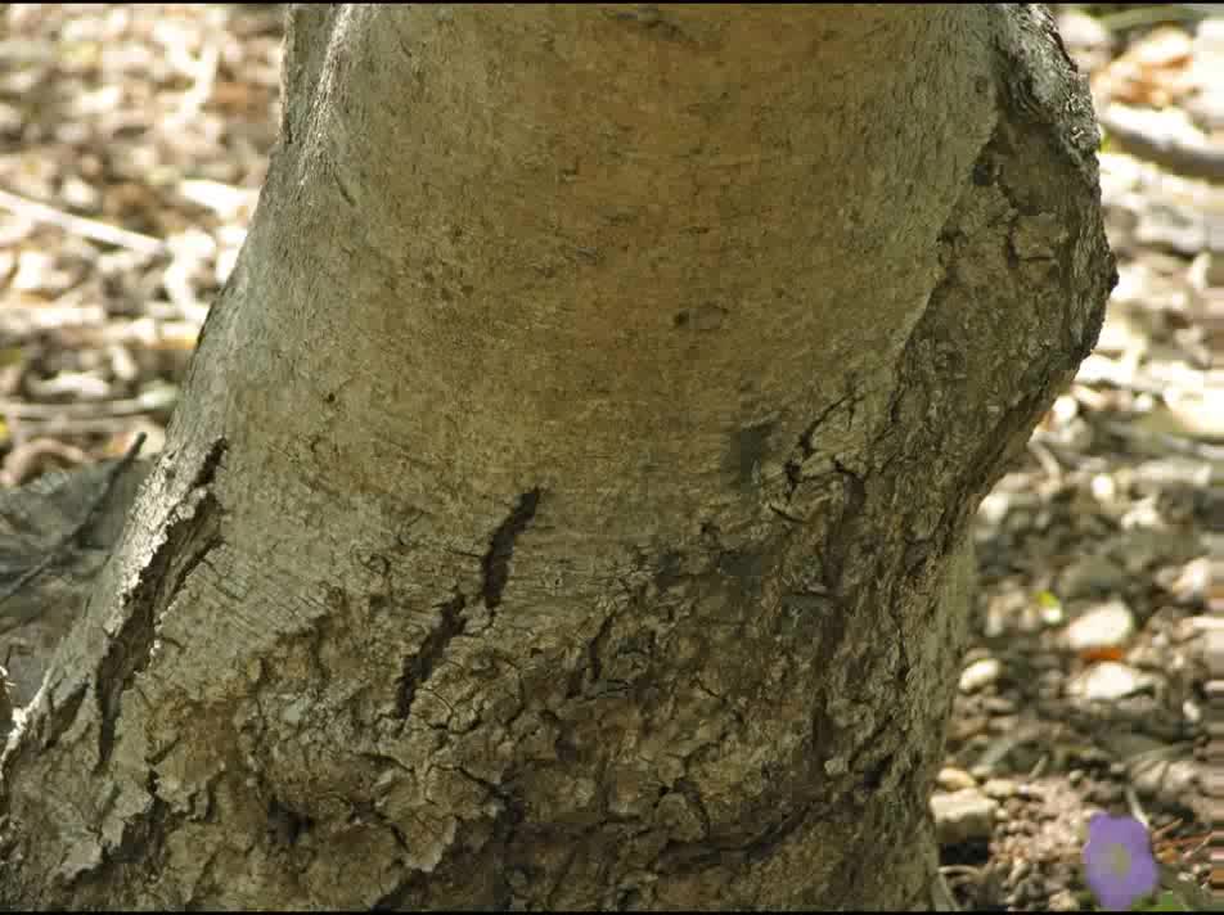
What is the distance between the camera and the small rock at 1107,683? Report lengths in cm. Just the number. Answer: 130.9
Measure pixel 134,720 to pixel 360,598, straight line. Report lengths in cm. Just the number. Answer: 11.3
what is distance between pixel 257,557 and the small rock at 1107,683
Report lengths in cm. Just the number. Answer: 56.4
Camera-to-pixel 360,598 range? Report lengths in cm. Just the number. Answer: 91.5
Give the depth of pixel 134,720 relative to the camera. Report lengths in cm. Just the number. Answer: 95.3
